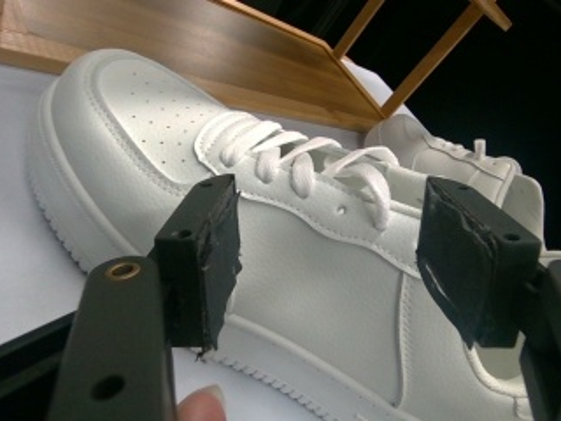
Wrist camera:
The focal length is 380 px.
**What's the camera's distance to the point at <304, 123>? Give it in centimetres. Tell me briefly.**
Relative to the camera, the point at <304, 123> sits at a depth of 39.2 centimetres.

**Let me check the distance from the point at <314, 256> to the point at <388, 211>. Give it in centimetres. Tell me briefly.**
The distance of the point at <314, 256> from the point at <388, 211> is about 3.3 centimetres.

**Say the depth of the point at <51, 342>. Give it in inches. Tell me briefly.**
The point at <51, 342> is at a depth of 2.7 inches.

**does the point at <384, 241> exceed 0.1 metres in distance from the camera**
yep

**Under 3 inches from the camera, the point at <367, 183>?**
nope

